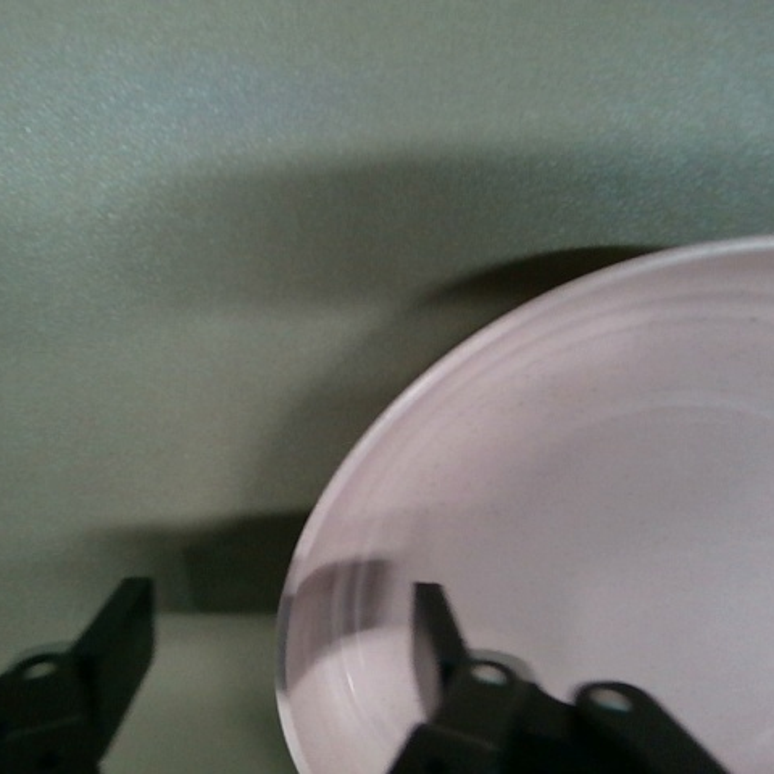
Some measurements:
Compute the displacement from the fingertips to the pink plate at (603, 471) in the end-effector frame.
I'd say 81 mm to the right, 43 mm up and 5 mm back.
